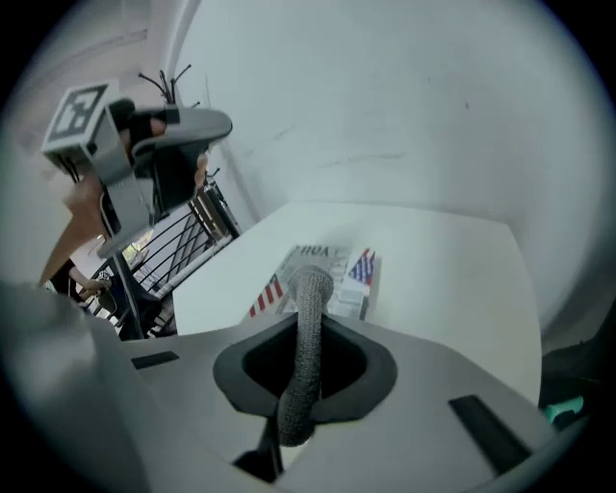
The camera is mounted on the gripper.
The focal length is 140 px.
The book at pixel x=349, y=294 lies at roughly 7.4 in from the camera.
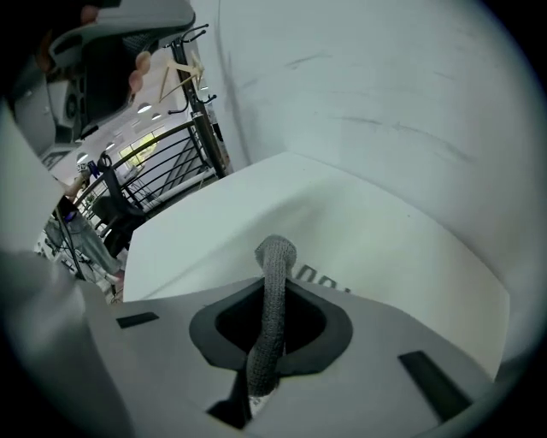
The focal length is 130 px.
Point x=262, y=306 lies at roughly 3.3 in from the camera.
